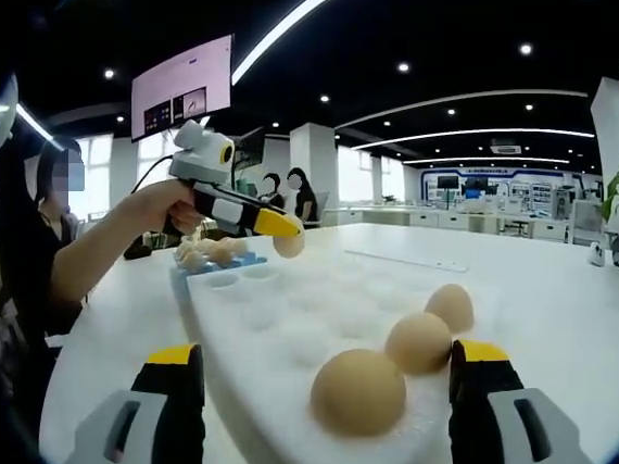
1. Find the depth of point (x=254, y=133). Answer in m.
About 1.826 m.
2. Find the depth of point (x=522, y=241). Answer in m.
About 0.541 m.
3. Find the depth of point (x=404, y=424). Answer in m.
About 0.064 m.
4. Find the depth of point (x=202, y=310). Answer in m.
About 0.187 m.
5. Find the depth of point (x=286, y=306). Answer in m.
About 0.195 m.
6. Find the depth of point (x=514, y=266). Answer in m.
About 0.320 m.
